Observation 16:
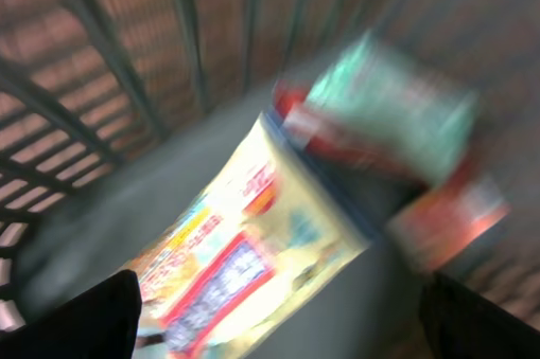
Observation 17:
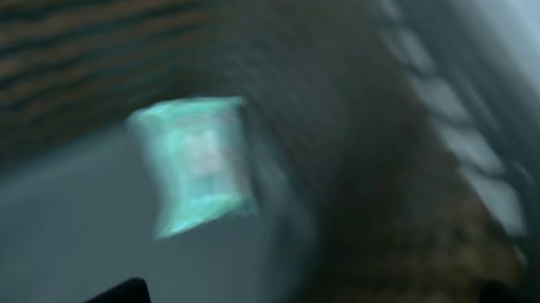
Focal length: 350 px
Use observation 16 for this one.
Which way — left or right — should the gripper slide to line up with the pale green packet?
right
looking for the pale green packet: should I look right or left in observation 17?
left
